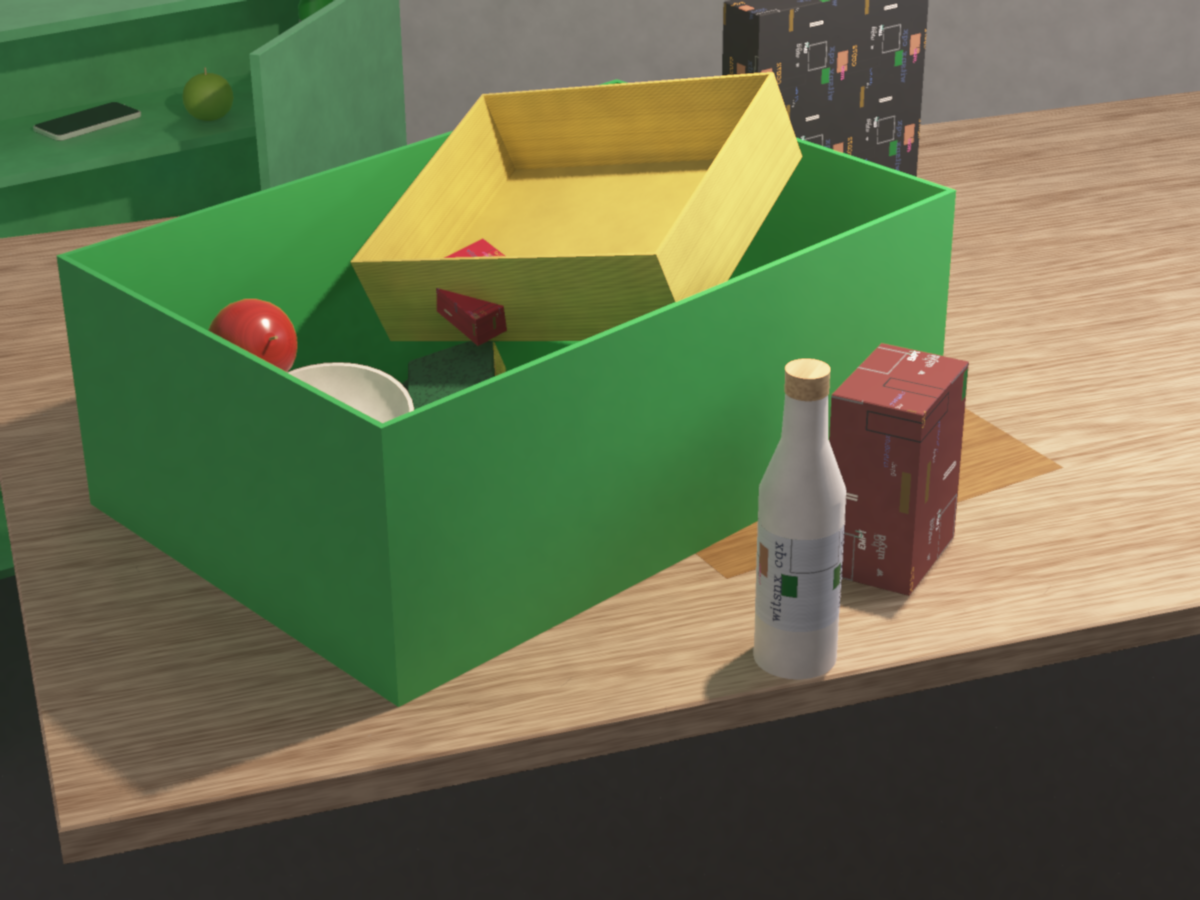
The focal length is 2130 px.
Question: What's the distance from my viewpoint to point (1014, 134)?
(A) 0.95m
(B) 1.54m
(C) 2.50m
Answer: (C) 2.50m

Question: What depth does the camera see the bottle at (800, 536) at?
(A) 0.73m
(B) 1.46m
(C) 2.93m
Answer: (B) 1.46m

Question: How far is the box at (898, 463) to the bottle at (800, 536)?
(A) 0.14m
(B) 0.21m
Answer: (A) 0.14m

Question: Along the viewing direction, how far away is the box at (898, 463)?
(A) 0.55m
(B) 1.56m
(C) 0.33m
(D) 0.93m
Answer: (B) 1.56m

Question: what is distance of the bin at (583, 202) to the camera
(A) 2.83m
(B) 1.82m
(C) 6.79m
(D) 4.38m
Answer: (B) 1.82m

